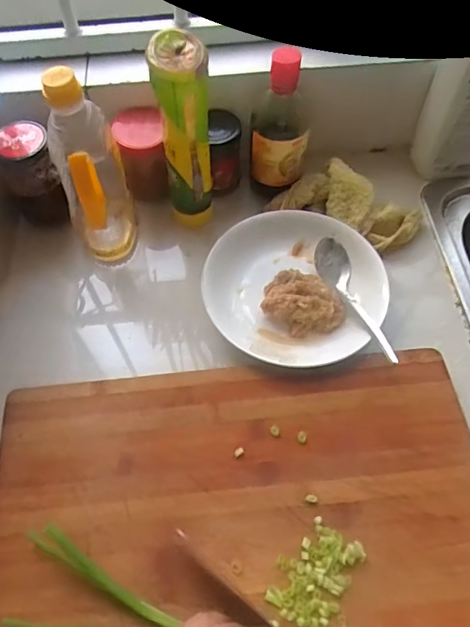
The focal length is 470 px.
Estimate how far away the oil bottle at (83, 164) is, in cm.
51.7
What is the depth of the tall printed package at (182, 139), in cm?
52.1
